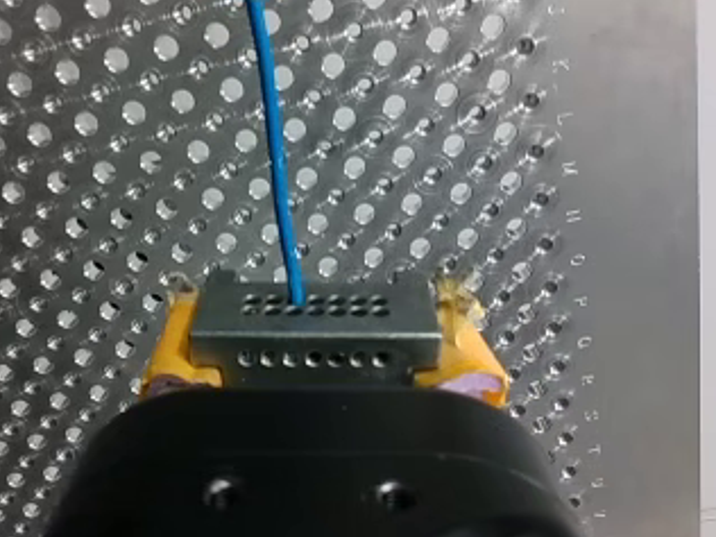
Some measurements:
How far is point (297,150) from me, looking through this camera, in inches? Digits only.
10.8

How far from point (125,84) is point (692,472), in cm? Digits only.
31.6

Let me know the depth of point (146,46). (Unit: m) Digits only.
0.256

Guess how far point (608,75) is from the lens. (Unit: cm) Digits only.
26.6

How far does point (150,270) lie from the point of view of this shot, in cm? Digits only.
29.2

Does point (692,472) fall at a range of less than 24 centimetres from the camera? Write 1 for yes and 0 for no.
0

